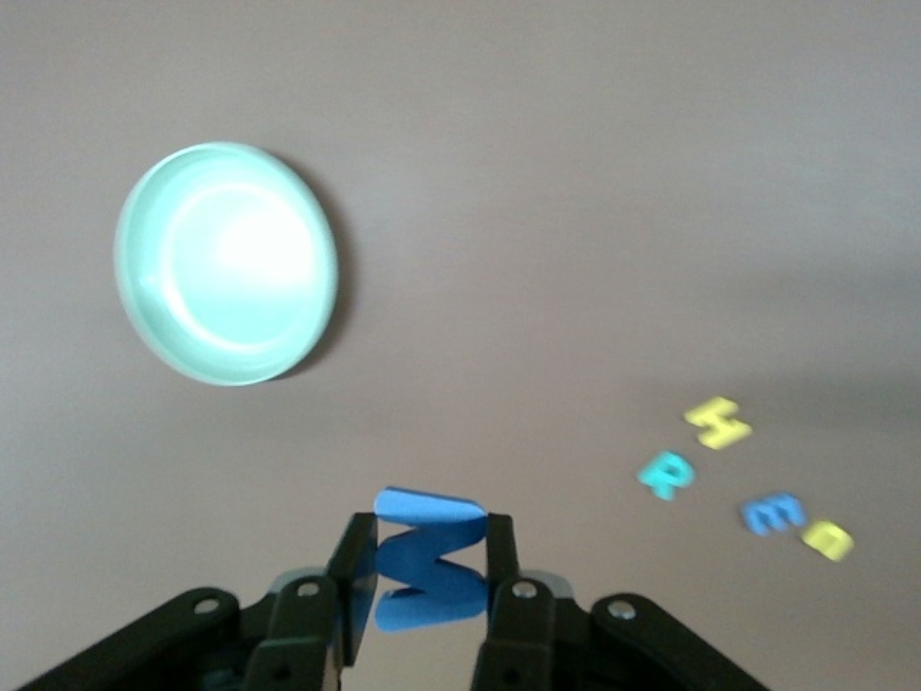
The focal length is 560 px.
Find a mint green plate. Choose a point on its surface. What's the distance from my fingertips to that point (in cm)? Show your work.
Where the fingertips would meet: pixel (430, 562), depth ≈ 16.4 cm
Mint green plate: pixel (228, 277), depth ≈ 48.3 cm
Forward = object depth − fingertip depth = 48.3 − 16.4 = 31.9 cm
Right of the fingertips ≈ -19.6 cm
Down from the fingertips ≈ -12.7 cm
Straight-line distance = √(forward² + right² + down²) = √(31.9² + (-19.6)² + (-12.7)²) = 39.5 cm
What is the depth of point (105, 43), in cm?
47.2
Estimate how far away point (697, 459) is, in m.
0.435
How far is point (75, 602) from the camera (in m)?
0.599
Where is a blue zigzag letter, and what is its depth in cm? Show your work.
Pixel: (446, 590)
Edge pixels: (430, 494), (430, 625)
Size in the image = 625 − 494 = 131 px
Actual size ≈ 3.7 cm
Distance = focal length × actual size / size in the image = 560 × 3.7 / 131 = 15.8 cm
